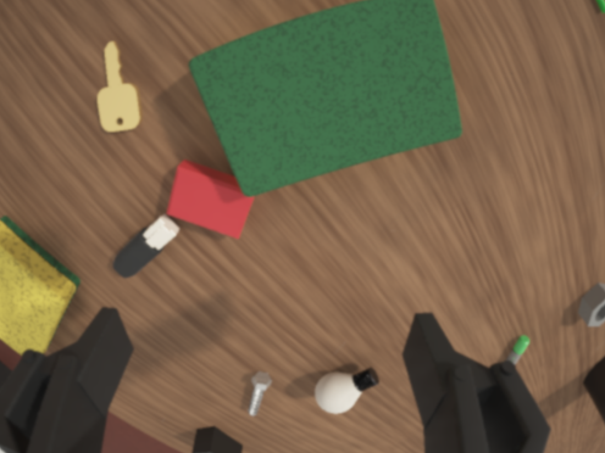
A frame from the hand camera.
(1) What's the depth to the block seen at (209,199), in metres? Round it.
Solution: Depth: 0.15m.
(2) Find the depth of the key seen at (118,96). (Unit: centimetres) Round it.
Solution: Maybe 13cm.
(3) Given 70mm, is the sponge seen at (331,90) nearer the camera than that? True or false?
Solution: False
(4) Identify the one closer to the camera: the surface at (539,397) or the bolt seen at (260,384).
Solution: It looks like the bolt seen at (260,384) is nearer.
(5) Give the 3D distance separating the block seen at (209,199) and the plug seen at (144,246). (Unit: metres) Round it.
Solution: About 0.05m apart.
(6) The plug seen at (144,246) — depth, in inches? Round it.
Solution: Looks like 6in.
